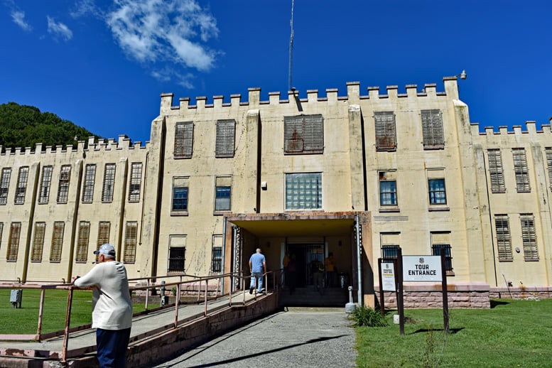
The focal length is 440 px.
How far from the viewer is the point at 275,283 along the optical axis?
18359mm

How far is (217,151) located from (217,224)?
12.9 ft

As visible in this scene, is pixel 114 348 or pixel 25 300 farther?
pixel 25 300

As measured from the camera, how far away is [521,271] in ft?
75.9

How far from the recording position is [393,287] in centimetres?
1378

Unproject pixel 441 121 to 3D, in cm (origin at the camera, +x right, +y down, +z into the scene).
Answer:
(843, -320, 2217)

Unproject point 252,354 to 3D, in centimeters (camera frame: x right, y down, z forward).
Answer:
(-47, 343, 878)

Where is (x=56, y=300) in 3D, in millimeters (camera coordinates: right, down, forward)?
(-9598, 5079, 19031)

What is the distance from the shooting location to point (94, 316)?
5.41 meters

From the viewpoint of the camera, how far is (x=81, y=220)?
89.2 ft

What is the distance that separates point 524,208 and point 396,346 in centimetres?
1830

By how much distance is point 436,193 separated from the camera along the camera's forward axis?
21469mm

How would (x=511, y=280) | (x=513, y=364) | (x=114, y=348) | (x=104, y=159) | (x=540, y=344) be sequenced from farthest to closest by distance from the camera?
1. (x=104, y=159)
2. (x=511, y=280)
3. (x=540, y=344)
4. (x=513, y=364)
5. (x=114, y=348)

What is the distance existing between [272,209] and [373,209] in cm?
503

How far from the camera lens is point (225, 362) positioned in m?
8.00

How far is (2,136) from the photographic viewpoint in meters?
46.3

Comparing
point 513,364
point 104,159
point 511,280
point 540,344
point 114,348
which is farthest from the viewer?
point 104,159

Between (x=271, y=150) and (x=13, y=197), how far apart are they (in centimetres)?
1831

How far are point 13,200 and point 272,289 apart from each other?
20286 mm

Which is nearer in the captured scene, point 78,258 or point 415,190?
point 415,190

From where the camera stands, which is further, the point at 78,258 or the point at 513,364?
the point at 78,258

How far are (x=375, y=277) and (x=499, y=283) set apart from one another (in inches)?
315

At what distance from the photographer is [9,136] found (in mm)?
46812
